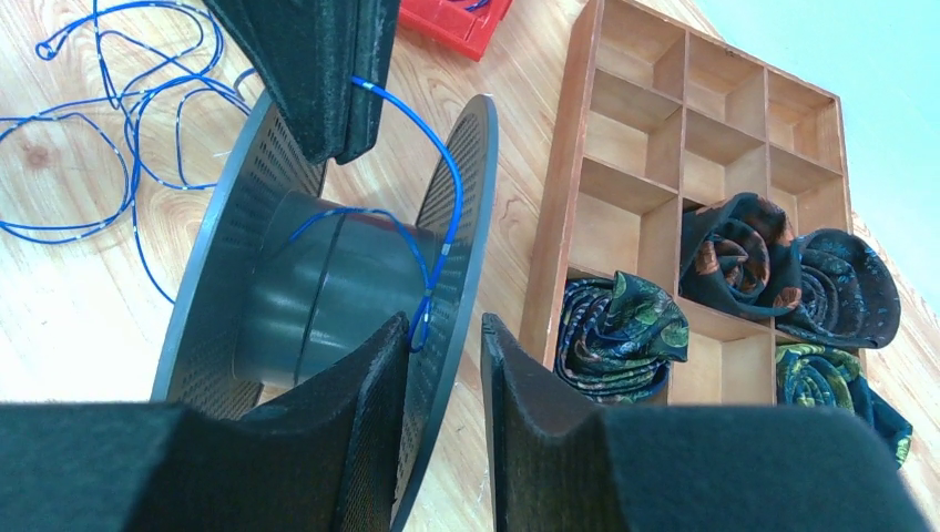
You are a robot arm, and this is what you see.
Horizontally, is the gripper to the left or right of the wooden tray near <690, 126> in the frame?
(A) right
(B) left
B
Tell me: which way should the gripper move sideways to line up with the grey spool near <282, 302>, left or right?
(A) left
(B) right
A
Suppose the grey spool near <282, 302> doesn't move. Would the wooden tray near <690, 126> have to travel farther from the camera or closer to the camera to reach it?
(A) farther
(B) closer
B
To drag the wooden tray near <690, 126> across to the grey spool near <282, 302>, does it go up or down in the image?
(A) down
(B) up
A
